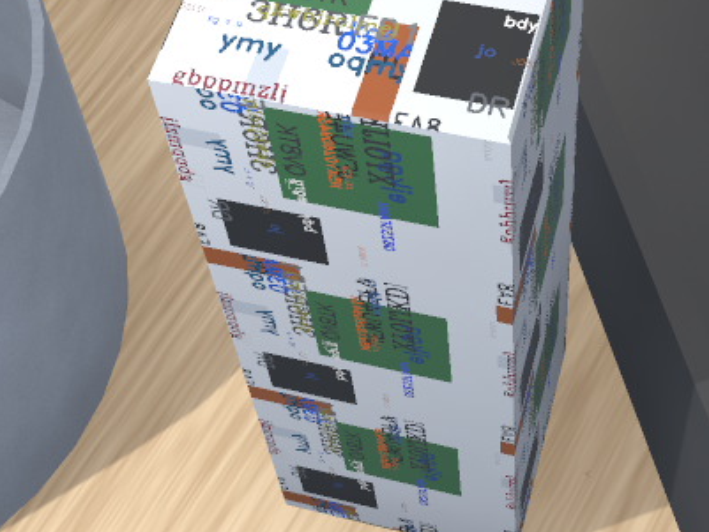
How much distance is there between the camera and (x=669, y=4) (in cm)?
52.7

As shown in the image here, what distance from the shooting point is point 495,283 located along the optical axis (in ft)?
1.009

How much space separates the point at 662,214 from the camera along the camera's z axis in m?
0.484

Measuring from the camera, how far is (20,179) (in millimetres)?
381

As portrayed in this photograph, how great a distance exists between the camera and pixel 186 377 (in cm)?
47.4

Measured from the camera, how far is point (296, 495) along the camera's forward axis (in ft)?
1.444

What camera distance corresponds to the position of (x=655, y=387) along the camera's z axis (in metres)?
0.420

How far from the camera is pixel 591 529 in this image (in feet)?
1.436
